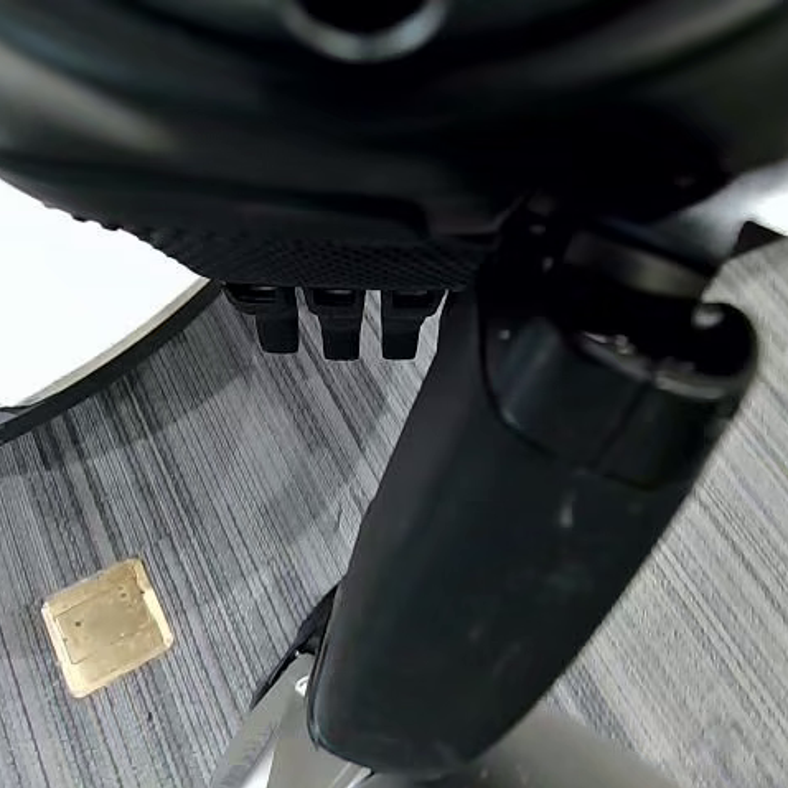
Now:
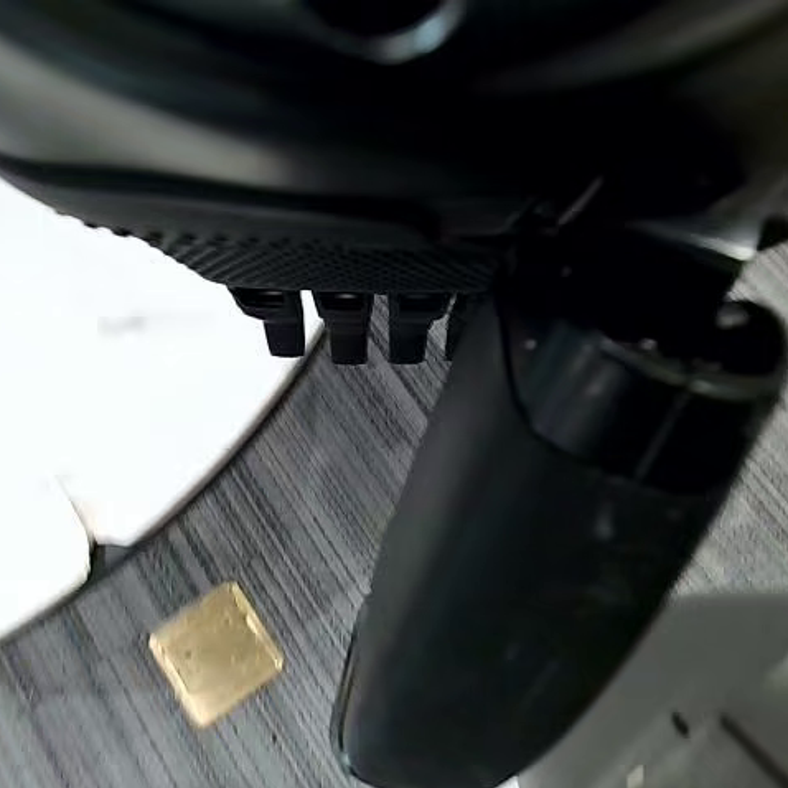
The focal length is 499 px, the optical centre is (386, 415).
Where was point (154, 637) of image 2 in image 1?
[47, 604]
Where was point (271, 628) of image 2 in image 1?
[166, 608]
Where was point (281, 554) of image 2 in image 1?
[189, 538]
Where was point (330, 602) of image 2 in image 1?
[230, 588]
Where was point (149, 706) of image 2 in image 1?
[28, 671]
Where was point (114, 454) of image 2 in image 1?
[33, 350]
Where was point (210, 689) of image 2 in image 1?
[93, 661]
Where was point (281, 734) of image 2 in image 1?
[157, 714]
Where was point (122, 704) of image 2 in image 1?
[2, 667]
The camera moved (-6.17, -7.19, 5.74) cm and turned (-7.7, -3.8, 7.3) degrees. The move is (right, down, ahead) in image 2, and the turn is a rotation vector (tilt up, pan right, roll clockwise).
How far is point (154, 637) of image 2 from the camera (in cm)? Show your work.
Match in image 1: (47, 604)
Lens distortion: small
Corrected for the turn = (47, 604) rotated by (7.7, 3.8, -7.3) degrees = (127, 561)
Parallax in y = 561 - 637 = -76 px
Pixels from centre = 561 - 415 = 146 px
Depth = (focal length * move down - pixels from centre * move ahead) / parallax = (499 * (-7.19) - 146 * 5.74) / (-76) = (-3587.81 - 838.04) / (-76) = -4425.85 / (-76) = 58.2 cm
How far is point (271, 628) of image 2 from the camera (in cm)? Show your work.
Match in image 1: (166, 608)
Lens distortion: small
Corrected for the turn = (166, 608) rotated by (7.7, 3.8, -7.3) degrees = (233, 553)
Parallax in y = 553 - 628 = -75 px
Pixels from centre = 553 - 415 = 138 px
Depth = (focal length * move down - pixels from centre * move ahead) / parallax = (499 * (-7.19) - 138 * 5.74) / (-75) = (-3587.81 - 792.12) / (-75) = -4379.93 / (-75) = 58.4 cm
